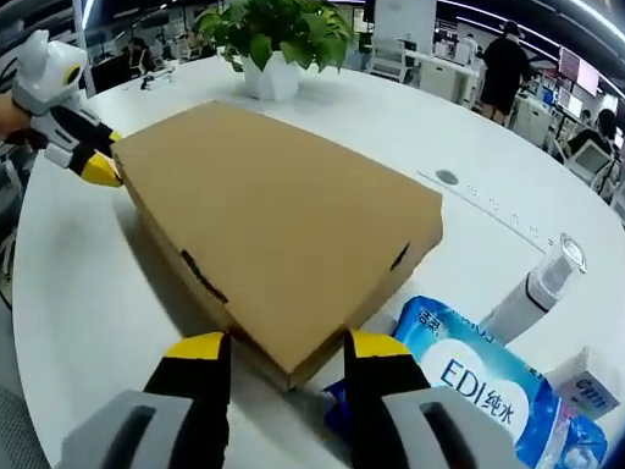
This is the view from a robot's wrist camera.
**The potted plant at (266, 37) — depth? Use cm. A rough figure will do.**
39 centimeters

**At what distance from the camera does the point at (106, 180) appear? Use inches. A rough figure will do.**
8 inches

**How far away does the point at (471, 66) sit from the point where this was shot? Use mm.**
3409 millimeters

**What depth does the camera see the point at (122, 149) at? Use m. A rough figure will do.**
0.20 meters

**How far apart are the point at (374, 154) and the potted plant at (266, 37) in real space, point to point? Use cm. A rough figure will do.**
31 centimeters

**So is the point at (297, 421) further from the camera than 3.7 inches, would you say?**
Yes

